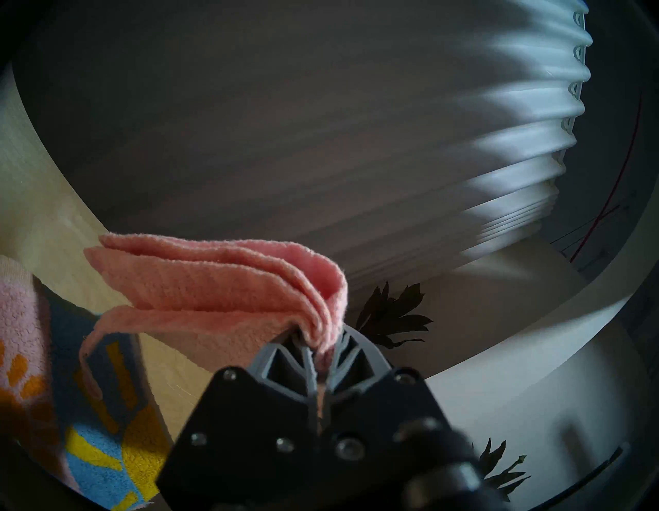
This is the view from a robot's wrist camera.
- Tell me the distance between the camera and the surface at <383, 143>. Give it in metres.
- From the lens, the surface at <383, 143> is about 0.915 m away.
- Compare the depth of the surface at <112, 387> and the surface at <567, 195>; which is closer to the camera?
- Of the surface at <112, 387> and the surface at <567, 195>, the shallower in depth is the surface at <112, 387>.
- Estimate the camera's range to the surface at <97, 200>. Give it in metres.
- Along the camera's viewing axis, the surface at <97, 200> is 0.709 m out.
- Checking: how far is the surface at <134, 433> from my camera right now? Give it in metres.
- The z-distance from the camera to the surface at <134, 433> is 0.155 m.
